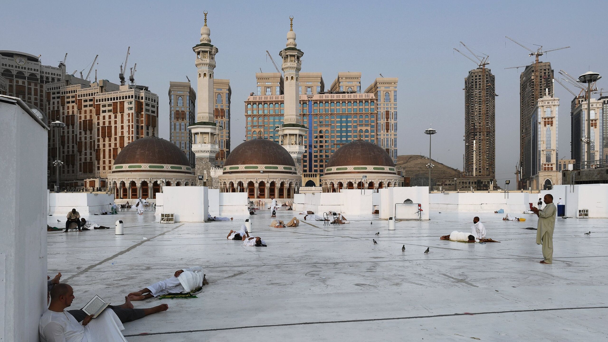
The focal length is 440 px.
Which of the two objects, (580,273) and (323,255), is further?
(323,255)

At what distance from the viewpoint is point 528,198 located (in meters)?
34.4

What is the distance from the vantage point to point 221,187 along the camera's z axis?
70.9 m

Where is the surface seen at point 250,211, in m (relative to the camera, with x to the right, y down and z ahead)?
(-4.53, 3.48, 37.25)

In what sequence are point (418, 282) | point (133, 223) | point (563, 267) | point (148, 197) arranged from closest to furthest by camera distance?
point (418, 282)
point (563, 267)
point (133, 223)
point (148, 197)

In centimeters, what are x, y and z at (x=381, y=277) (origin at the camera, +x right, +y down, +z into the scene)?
(159, 220, 899)

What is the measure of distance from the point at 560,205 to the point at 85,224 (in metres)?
28.9

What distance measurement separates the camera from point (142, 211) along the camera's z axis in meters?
38.0

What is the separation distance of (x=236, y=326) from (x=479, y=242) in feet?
36.7

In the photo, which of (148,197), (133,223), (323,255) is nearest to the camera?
(323,255)

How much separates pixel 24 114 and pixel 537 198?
3701 centimetres

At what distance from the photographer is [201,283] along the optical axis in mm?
8000

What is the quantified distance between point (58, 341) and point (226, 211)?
29.2 m

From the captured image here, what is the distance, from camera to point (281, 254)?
40.7 ft

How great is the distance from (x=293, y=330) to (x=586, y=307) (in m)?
4.48

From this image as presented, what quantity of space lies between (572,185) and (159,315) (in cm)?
3025

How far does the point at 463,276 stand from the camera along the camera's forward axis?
29.5 ft

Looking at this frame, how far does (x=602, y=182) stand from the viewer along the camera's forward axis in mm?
47250

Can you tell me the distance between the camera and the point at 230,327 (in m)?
5.77

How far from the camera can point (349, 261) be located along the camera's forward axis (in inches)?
439

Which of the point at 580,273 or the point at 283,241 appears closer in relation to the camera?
the point at 580,273

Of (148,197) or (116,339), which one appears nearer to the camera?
(116,339)

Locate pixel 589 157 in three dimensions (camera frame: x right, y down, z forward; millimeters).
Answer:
(31224, -1444, 47781)
